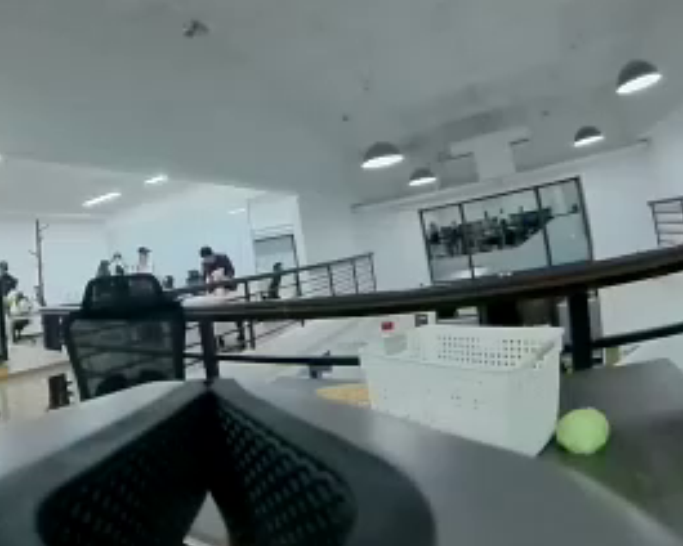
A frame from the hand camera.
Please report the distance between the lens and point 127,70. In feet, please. Around 8.9 ft
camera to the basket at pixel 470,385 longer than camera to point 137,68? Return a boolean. False
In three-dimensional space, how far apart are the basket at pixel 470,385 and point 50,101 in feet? Around 10.2 ft
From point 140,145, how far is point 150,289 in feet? Around 7.3 ft
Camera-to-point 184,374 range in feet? Around 4.9 ft
